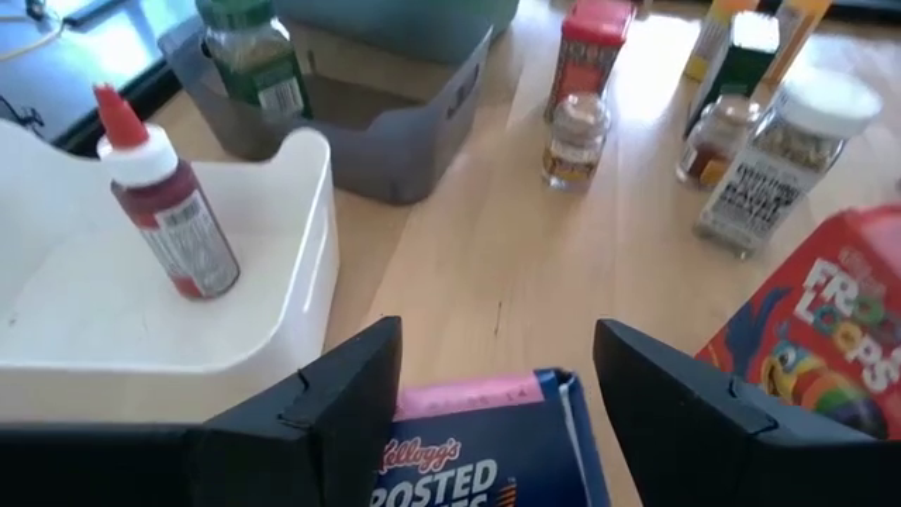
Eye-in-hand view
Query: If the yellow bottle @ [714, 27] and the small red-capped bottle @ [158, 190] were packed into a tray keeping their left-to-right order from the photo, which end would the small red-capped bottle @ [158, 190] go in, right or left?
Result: left
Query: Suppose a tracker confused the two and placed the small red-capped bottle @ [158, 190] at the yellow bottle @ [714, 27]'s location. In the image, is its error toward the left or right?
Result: right
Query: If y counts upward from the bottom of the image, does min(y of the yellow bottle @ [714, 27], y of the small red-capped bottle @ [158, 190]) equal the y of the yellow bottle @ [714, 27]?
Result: no
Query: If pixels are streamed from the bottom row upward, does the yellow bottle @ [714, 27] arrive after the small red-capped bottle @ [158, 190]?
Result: yes
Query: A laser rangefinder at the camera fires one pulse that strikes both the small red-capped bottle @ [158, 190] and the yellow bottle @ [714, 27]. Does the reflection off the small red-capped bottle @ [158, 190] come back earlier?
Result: yes
